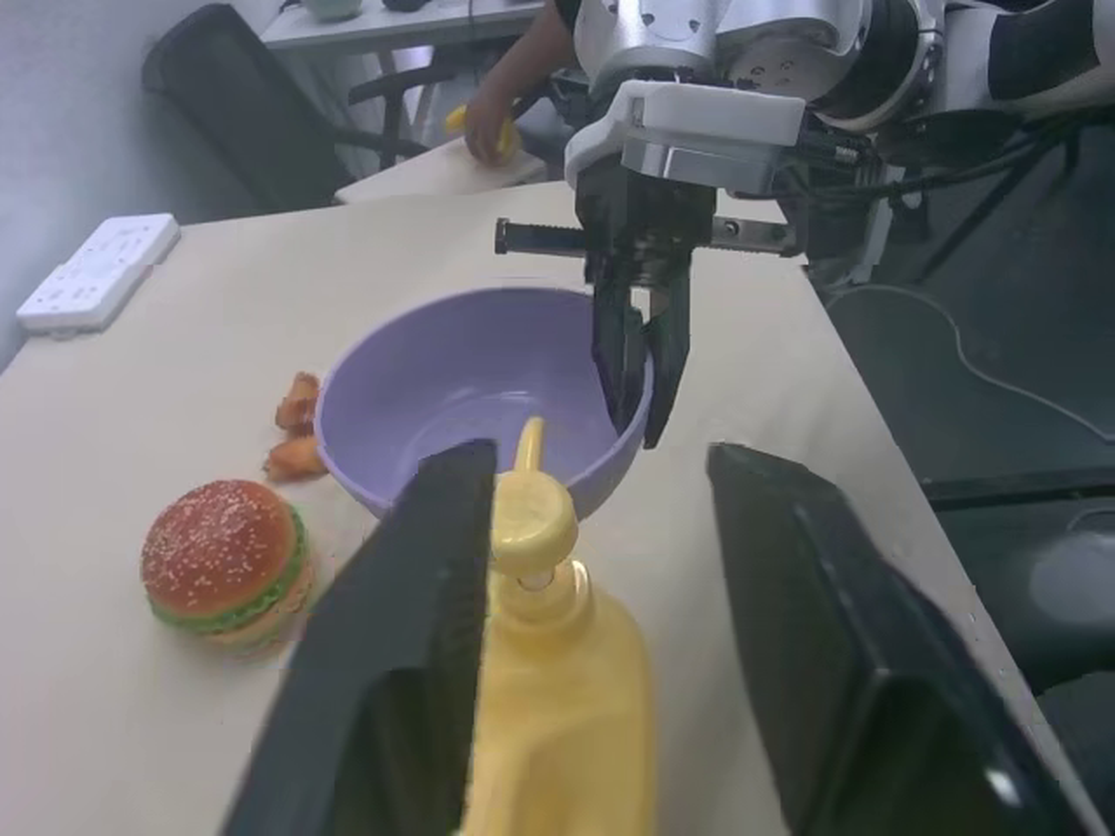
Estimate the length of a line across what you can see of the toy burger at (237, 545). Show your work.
Actual size ≈ 8.9 cm
Opposite edges: (197, 635), (264, 486)
Size in the image = √((264 − 197)² + (635 − 486)²) = 163 px
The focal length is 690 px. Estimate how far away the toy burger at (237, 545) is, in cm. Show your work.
Depth = focal length × actual size / size in the image = 690 × 8.9 / 163 = 37.7 cm
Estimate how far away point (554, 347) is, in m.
0.306
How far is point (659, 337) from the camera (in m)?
0.269
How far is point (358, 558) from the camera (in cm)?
7.2
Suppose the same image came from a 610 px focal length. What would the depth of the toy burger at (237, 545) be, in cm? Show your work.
Depth = focal length × actual size / size in the image = 610 × 8.9 / 163 = 33.3 cm
